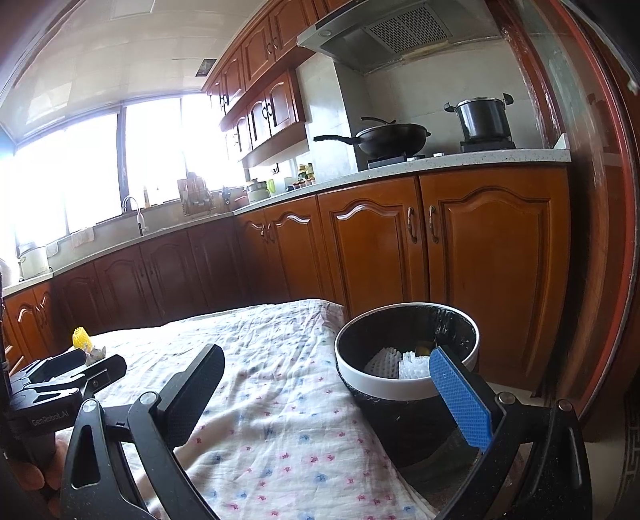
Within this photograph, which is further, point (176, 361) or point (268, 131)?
point (268, 131)

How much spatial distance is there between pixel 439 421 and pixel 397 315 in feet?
0.645

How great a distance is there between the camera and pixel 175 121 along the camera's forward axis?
1724 millimetres

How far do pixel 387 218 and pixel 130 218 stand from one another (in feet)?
6.226

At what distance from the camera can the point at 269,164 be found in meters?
2.060

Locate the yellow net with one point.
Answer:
(81,338)

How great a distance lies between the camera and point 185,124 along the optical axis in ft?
5.916

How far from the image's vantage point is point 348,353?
34.0cm

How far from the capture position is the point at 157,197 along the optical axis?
5.418 feet

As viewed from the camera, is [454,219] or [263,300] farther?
[263,300]

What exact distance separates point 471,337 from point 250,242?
144.2 centimetres

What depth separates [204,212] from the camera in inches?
69.48

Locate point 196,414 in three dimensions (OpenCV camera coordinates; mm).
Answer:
(-51, 55, 76)

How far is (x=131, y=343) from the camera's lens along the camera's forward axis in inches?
18.08

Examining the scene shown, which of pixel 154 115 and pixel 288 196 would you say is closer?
pixel 288 196

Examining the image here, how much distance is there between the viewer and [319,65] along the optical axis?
1.024 meters

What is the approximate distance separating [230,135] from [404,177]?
6.272ft

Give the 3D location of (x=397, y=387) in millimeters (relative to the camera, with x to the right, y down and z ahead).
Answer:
(73, 115, 226)

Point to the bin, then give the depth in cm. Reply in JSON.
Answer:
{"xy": [407, 360], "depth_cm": 29.0}
